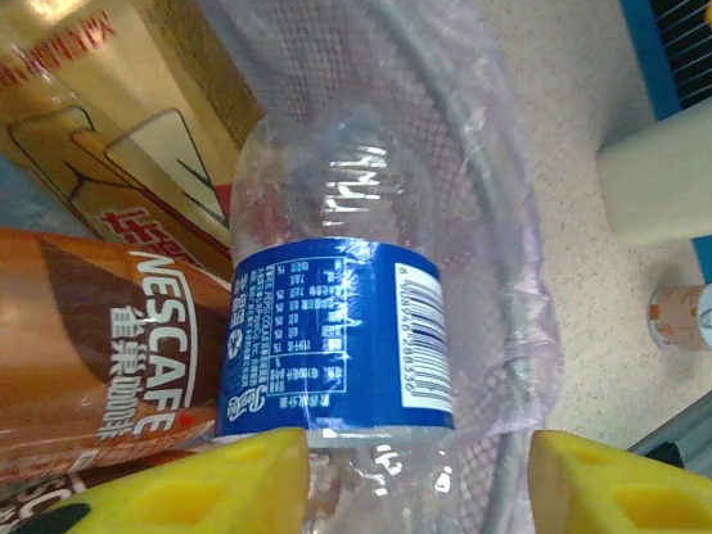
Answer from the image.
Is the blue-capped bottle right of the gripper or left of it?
Left
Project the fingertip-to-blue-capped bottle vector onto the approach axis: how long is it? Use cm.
2 centimeters
